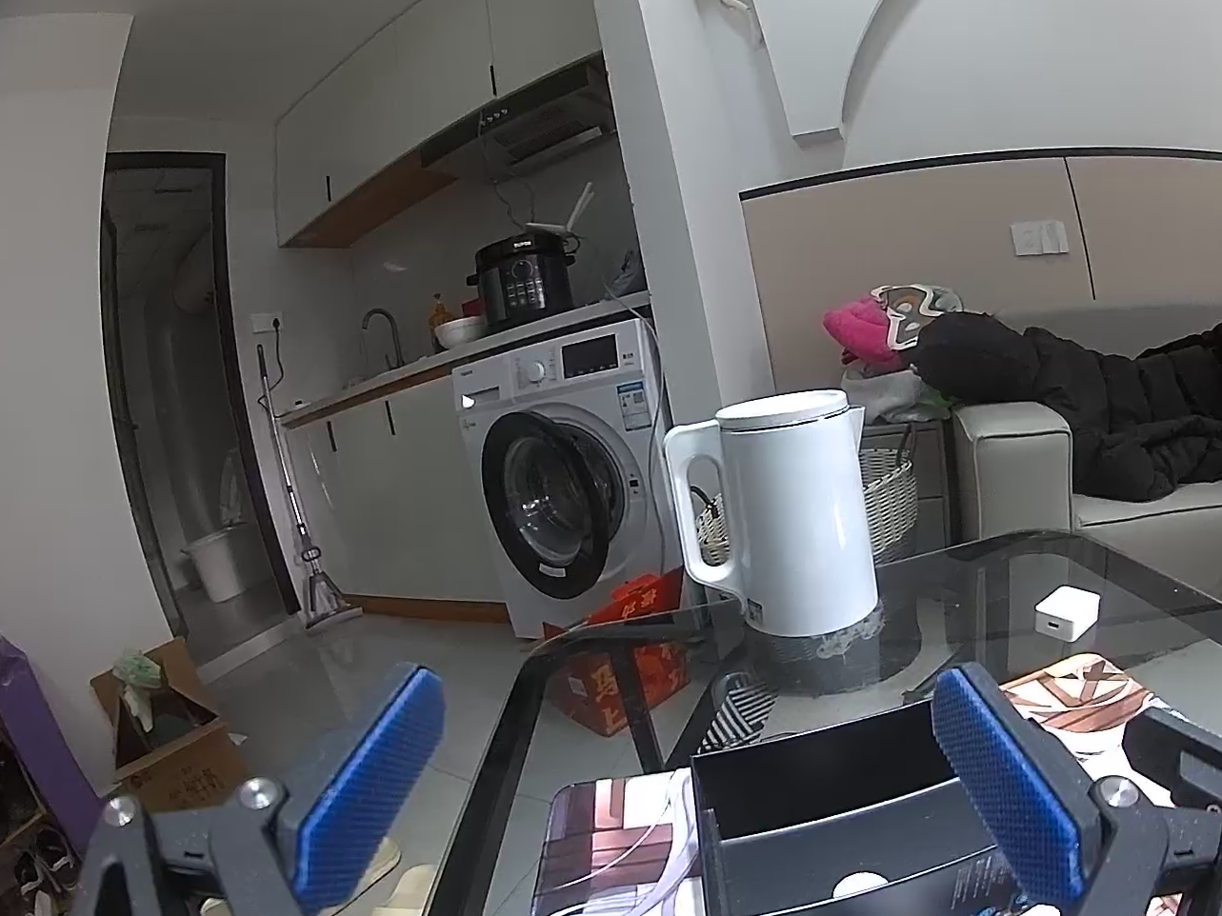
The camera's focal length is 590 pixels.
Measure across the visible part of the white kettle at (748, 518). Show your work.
True span: about 18.6 cm
Opposite edges: (677, 524), (865, 509)
Apparent span = sqrt((865 - 677)^2 + (524 - 509)^2) = 189 px
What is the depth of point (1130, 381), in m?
1.025
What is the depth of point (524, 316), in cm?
150.0
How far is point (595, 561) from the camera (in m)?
1.346
